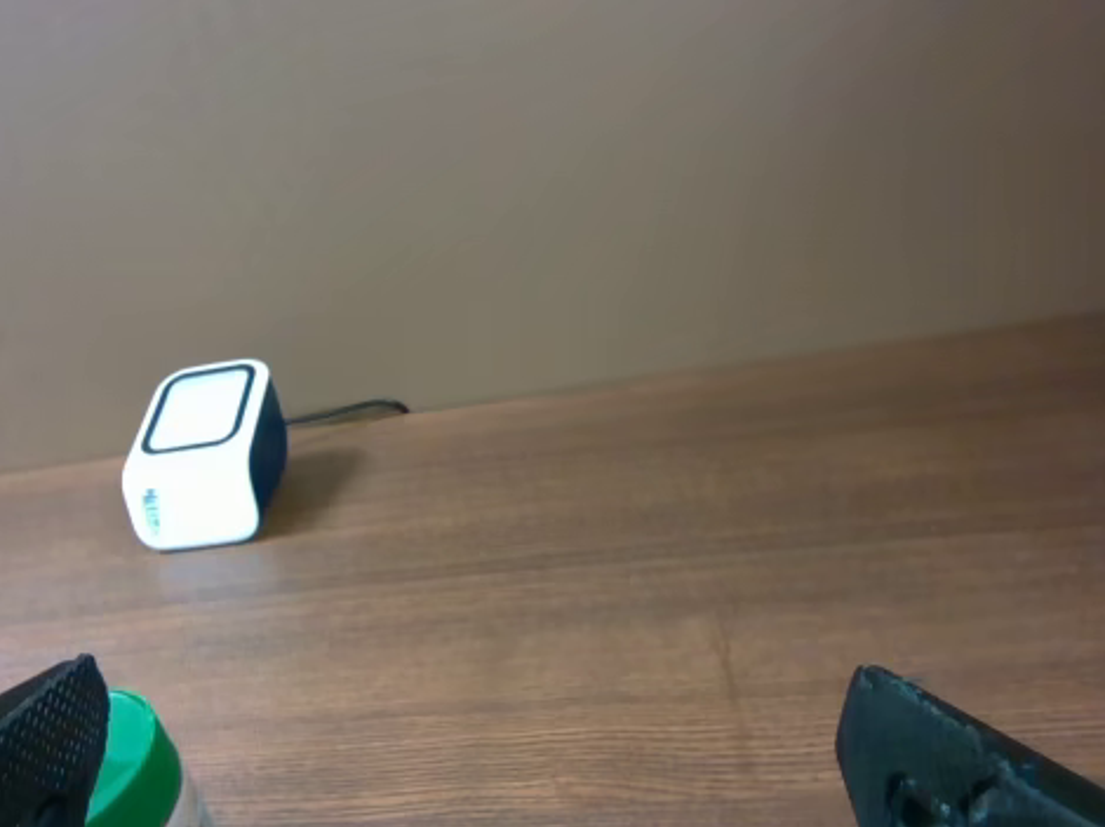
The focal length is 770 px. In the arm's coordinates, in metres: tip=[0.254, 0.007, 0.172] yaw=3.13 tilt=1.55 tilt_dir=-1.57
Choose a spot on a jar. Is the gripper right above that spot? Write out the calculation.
Jar: at (132, 776)
Where the gripper would land: below the picture
Offset right in the picture: about -0.122 m
Offset up in the picture: about 0.086 m
Picture right, in the arm's axes = (cos(yaw), sin(yaw)) = (cos(3.13), sin(3.13)) = (-1.000, 0.012)
Picture up, in the arm's axes = (-sin(yaw), cos(yaw)) = (-0.012, -1.000)
Move = offset right * picture right + offset up * picture up = -0.122 * (-1.000, 0.012) + 0.086 * (-0.012, -1.000) = (0.121, -0.087) m
New position = tip + move = (0.254, 0.007) + (0.121, -0.087) = (0.375, -0.080) m
Distance to move = sqrt(0.121^2 + (-0.087)^2) = 0.149 m
Lined up (within 0.02 m)? 0.149 >= 0.02, so no
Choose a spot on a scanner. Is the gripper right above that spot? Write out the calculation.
Scanner: at (205, 454)
Where the gripper would land: below the picture
Offset right in the picture: about -0.201 m
Offset up in the picture: about 0.360 m
Picture right, in the arm's axes = (cos(yaw), sin(yaw)) = (cos(3.13), sin(3.13)) = (-1.000, 0.012)
Picture up, in the arm's axes = (-sin(yaw), cos(yaw)) = (-0.012, -1.000)
Move = offset right * picture right + offset up * picture up = -0.201 * (-1.000, 0.012) + 0.360 * (-0.012, -1.000) = (0.197, -0.362) m
New position = tip + move = (0.254, 0.007) + (0.197, -0.362) = (0.451, -0.355) m
Distance to move = sqrt(0.197^2 + (-0.362)^2) = 0.412 m
Lined up (within 0.02 m)? 0.412 >= 0.02, so no
